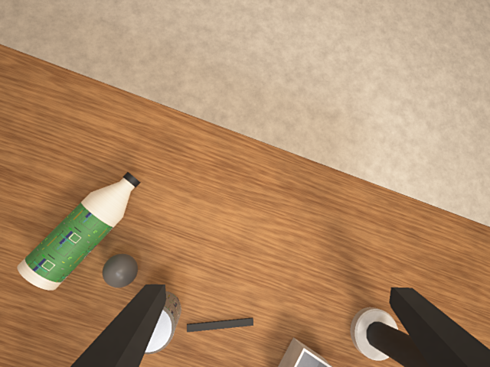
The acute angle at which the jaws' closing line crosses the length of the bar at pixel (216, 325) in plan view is 4°.
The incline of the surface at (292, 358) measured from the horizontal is 90°.
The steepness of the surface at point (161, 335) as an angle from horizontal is 0°.
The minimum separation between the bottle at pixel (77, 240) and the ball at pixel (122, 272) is 1.3 inches.
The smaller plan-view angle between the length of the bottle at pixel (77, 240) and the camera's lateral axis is 51°.
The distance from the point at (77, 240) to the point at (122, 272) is 3.5 inches.
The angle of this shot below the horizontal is 75°.
